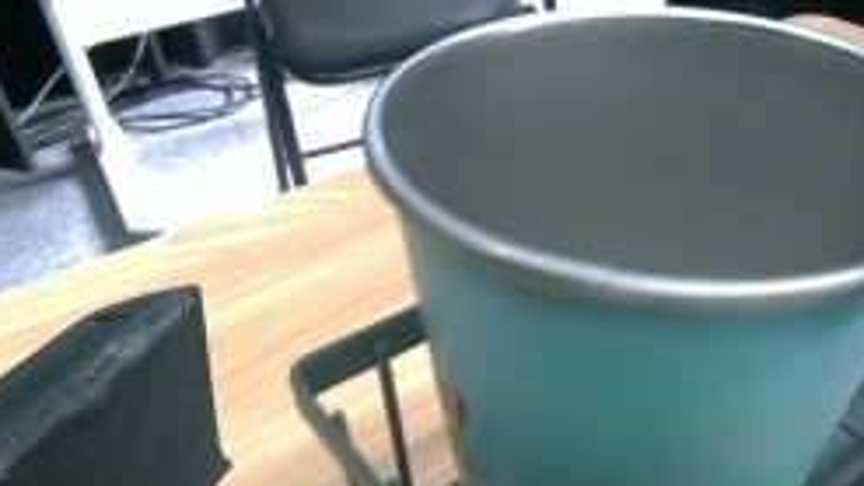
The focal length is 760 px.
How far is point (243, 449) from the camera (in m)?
0.268
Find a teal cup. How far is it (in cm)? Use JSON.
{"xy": [683, 183], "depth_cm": 15.2}
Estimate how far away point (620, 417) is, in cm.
9.5
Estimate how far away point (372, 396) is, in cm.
28.5
